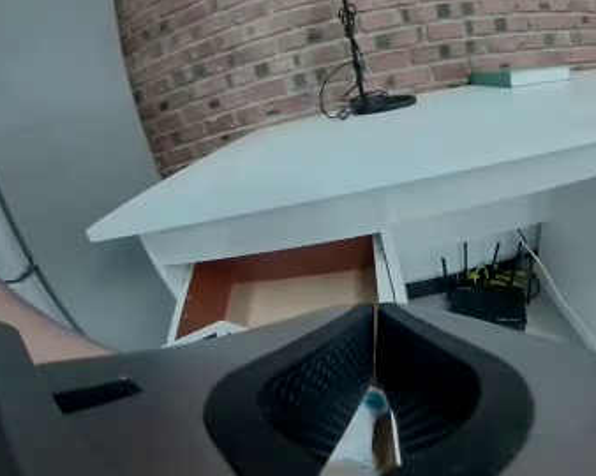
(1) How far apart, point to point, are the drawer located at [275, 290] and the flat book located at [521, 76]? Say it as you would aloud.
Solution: Sixty-four centimetres.
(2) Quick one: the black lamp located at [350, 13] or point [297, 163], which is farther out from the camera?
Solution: The black lamp located at [350, 13].
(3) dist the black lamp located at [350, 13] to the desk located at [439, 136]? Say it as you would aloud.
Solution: Forty-eight centimetres.
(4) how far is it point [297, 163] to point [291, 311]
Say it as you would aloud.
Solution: Twenty-three centimetres.
